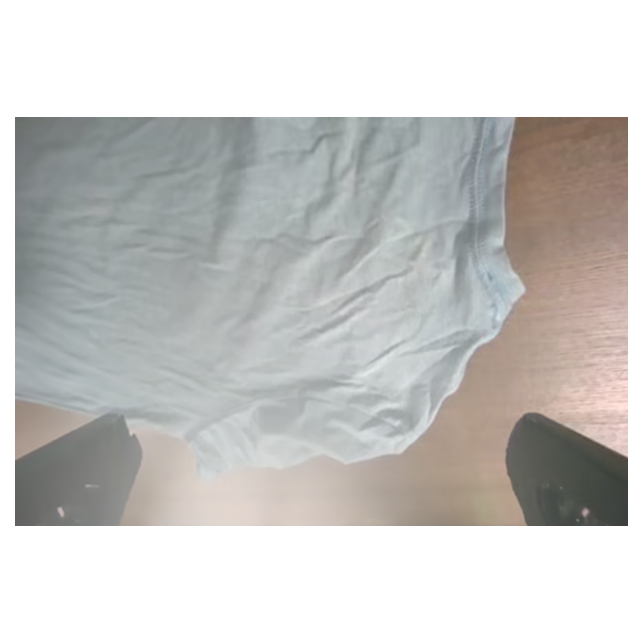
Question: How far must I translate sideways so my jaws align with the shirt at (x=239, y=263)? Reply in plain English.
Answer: Should be 6.4 centimeters left.

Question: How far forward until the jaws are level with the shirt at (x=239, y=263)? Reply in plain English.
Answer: Approximately 22.7 centimeters.

